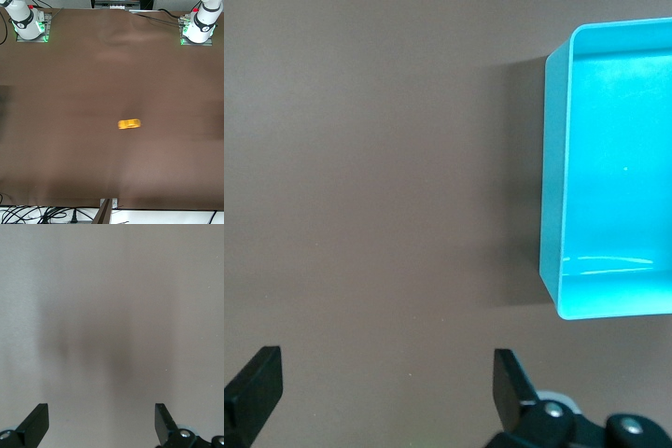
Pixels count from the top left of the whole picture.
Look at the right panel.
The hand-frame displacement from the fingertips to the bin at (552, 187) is 18 centimeters right, 7 centimeters up and 29 centimeters forward.
